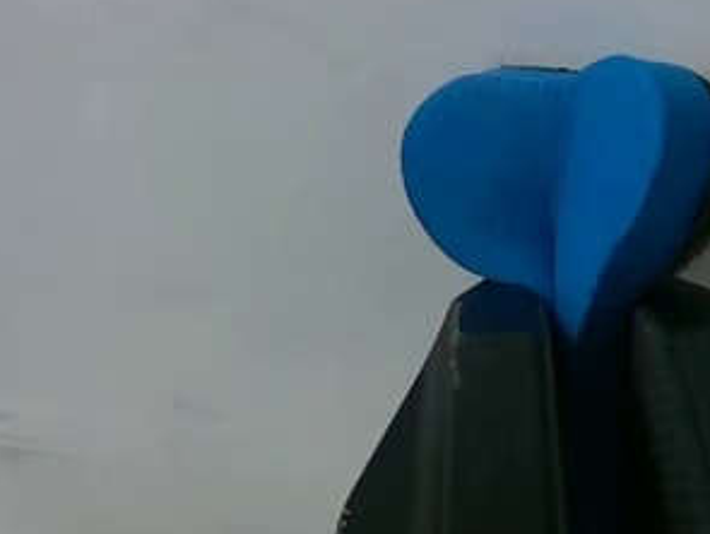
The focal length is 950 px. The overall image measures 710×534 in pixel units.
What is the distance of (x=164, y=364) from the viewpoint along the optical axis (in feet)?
0.46

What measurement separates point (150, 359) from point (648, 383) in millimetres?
85

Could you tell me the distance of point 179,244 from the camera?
0.424 ft

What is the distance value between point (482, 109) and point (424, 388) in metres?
0.03

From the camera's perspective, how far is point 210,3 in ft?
0.36

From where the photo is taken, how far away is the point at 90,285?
140 mm

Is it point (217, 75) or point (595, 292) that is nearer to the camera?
point (595, 292)

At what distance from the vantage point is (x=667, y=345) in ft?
0.24

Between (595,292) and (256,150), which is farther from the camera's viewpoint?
(256,150)

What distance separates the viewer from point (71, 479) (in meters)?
0.16

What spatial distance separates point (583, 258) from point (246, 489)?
0.08 m

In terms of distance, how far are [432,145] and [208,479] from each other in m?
0.08

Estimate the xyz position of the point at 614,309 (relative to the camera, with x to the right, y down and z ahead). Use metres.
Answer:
(0.023, 0.004, 0.082)

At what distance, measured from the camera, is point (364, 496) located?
0.231 feet

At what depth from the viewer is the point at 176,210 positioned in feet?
0.42

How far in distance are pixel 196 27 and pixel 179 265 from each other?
0.03 meters

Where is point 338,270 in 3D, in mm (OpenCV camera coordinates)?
(-2, 0, 120)

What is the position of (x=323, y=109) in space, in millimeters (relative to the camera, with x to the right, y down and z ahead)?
(-3, -18, 111)

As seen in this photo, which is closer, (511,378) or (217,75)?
(511,378)

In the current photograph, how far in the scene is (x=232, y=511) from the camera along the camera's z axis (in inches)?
5.94
